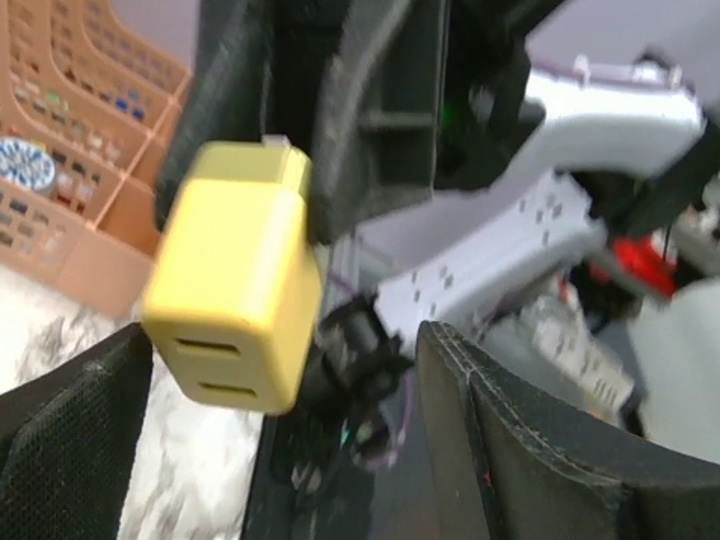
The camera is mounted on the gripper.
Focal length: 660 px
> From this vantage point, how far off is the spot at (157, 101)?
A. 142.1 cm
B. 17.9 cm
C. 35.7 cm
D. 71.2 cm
D
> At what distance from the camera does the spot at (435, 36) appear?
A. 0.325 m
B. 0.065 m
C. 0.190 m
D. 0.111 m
C
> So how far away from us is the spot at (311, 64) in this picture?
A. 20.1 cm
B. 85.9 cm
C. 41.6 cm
A
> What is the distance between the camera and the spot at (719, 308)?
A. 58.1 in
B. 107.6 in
B
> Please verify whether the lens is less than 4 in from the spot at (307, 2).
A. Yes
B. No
B
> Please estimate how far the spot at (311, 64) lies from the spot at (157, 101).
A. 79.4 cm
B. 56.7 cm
B
